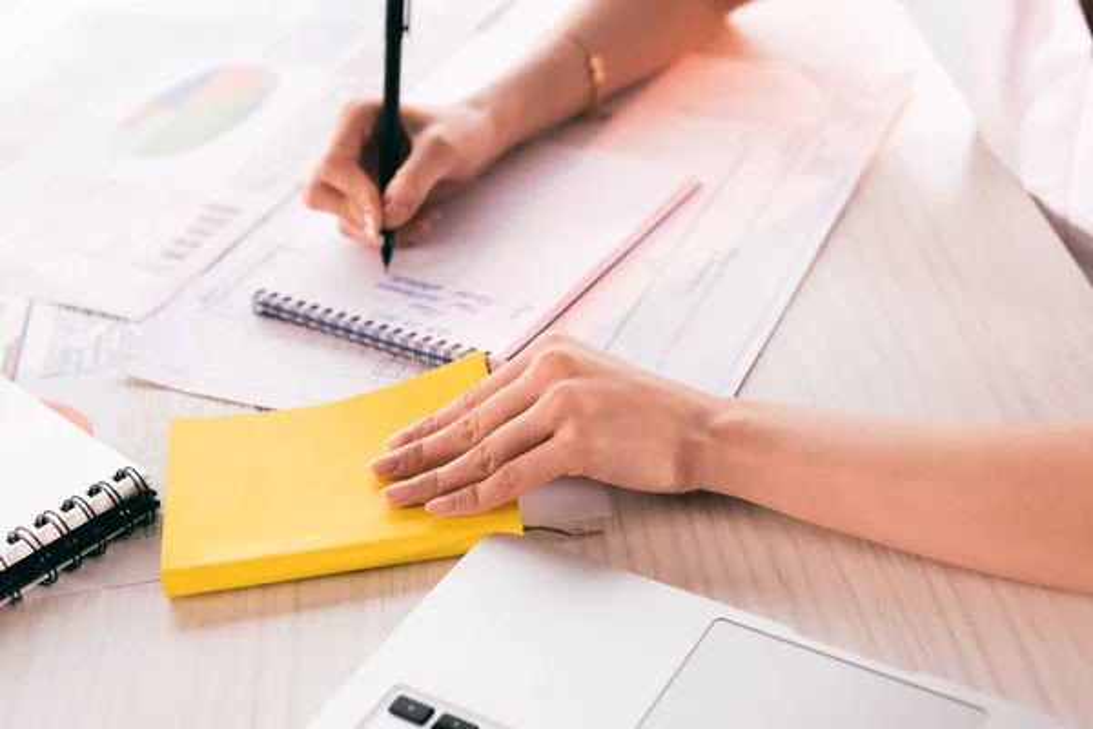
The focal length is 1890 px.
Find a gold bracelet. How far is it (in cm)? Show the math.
Position in the image: (592, 79)
Edge pixels: (574, 35), (603, 119)
Span in pixels = √((603 − 574)² + (119 − 35)²) = 89 px
Actual span ≈ 4.7 cm
Depth = focal length × actual span ÷ span in pixels = 1890 × 4.7 ÷ 89 = 99.8 cm
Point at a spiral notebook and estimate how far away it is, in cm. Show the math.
Position in the image: (483, 256)
Edge pixels: (261, 314), (694, 183)
Span in pixels = √((694 − 261)² + (314 − 183)²) = 452 px
Actual span ≈ 21.5 cm
Depth = focal length × actual span ÷ span in pixels = 1890 × 21.5 ÷ 452 = 89.9 cm
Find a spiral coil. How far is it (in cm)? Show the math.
Position in the image: (359, 328)
Edge pixels: (252, 299), (487, 352)
Span in pixels = √((487 − 252)² + (352 − 299)²) = 241 px
Actual span ≈ 10.8 cm
Depth = focal length × actual span ÷ span in pixels = 1890 × 10.8 ÷ 241 = 84.7 cm
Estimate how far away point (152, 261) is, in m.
0.90
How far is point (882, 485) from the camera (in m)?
0.74
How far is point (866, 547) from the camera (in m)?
0.74
